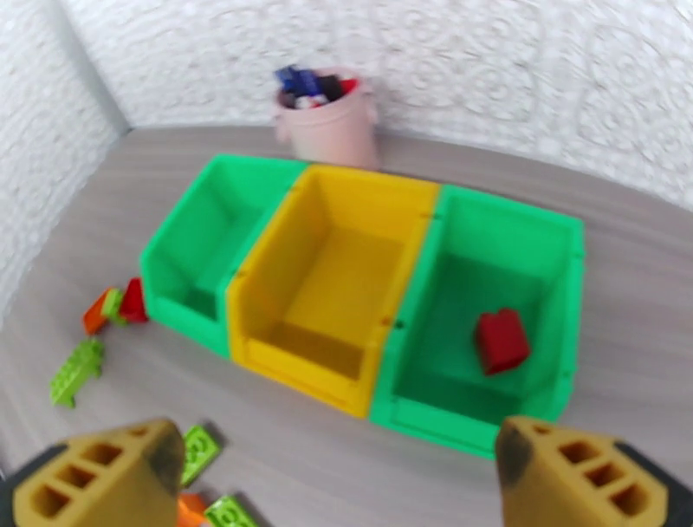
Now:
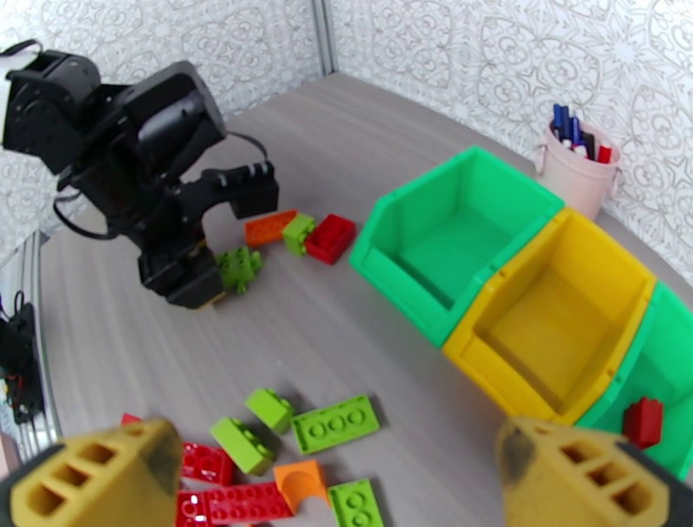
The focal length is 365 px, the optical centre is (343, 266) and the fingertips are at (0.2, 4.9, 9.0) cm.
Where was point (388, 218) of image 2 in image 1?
[157, 264]
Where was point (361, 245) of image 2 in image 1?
[149, 298]
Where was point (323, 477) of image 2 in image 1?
[198, 504]
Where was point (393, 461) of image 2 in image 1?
[247, 472]
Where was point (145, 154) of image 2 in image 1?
out of view
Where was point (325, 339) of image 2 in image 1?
[160, 388]
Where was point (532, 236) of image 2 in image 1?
[269, 218]
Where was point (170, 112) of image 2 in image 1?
out of view
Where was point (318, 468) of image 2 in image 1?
[188, 499]
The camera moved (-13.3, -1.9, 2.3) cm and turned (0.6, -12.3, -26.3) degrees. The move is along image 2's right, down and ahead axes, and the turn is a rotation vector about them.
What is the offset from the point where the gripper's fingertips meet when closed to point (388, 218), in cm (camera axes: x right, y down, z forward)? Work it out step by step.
In image 1: (157, 264)
Lens distortion: too large to triangulate
Depth by eye ≈ 32.6 cm
Right of the camera = (x − centre x) × depth / focal length = (388 − 343) × 32.6 / 365 = 4.0 cm
Down from the camera = (y − centre y) × depth / focal length = (218 − 266) × 32.6 / 365 = -4.3 cm
From the fingertips = (right, down, depth) − fingertips = (4.0, -4.3, 32.6) − (0.2, 4.9, 9.0) = (3.8, -9.2, 23.6) cm
Between the fingers? no
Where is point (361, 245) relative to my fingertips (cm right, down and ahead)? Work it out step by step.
In image 1: (149, 298)
Lens distortion: too large to triangulate
Depth by eye ≈ 33.0 cm
Right of the camera = (x − centre x) × depth / focal length = (361 − 343) × 33.0 / 365 = 1.6 cm
Down from the camera = (y − centre y) × depth / focal length = (245 − 266) × 33.0 / 365 = -1.9 cm
From the fingertips = (right, down, depth) − fingertips = (1.6, -1.9, 33.0) − (0.2, 4.9, 9.0) = (1.4, -6.8, 24.0) cm
Between the fingers? no
